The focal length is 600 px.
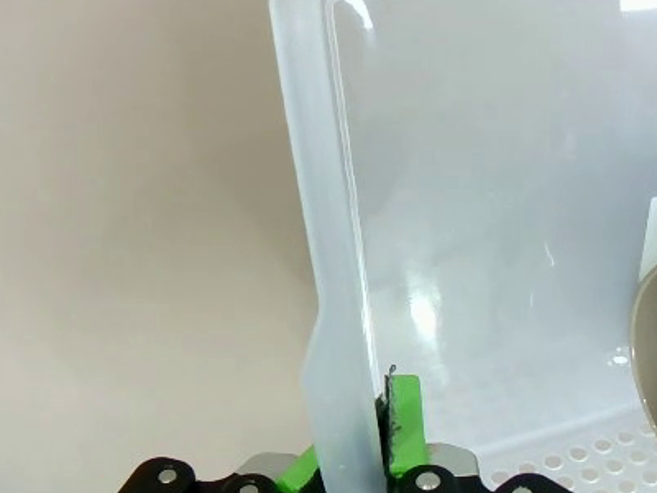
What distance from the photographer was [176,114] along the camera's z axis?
8.85 inches

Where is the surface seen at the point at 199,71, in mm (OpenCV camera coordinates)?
(-49, -65, 215)

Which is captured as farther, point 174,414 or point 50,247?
point 174,414

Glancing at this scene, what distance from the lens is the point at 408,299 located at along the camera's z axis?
212mm

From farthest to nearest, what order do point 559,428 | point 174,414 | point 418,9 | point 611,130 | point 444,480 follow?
point 174,414
point 559,428
point 611,130
point 418,9
point 444,480

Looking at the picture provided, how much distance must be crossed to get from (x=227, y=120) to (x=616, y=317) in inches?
6.76

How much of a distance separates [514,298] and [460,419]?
0.194 ft

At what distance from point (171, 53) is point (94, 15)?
0.117 ft

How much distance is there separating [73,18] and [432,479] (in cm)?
20.6

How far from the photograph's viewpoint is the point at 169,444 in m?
0.326

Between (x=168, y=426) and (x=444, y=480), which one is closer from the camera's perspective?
(x=444, y=480)

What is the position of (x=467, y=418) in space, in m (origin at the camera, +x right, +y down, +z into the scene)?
(0.057, 0.071, 0.235)

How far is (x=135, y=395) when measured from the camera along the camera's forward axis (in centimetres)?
30.9

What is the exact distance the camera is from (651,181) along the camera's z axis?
18.8cm

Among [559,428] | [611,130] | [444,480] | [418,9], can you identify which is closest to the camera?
[444,480]

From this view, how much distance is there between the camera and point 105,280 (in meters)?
0.271

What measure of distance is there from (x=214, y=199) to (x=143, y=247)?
4.4 centimetres

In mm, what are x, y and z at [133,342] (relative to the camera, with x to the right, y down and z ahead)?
(-99, 48, 289)

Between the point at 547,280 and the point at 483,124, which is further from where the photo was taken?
the point at 547,280

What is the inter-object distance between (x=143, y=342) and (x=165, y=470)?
0.193 meters

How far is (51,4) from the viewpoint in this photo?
20.5 centimetres

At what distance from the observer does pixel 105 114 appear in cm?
22.7

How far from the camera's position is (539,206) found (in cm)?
19.1
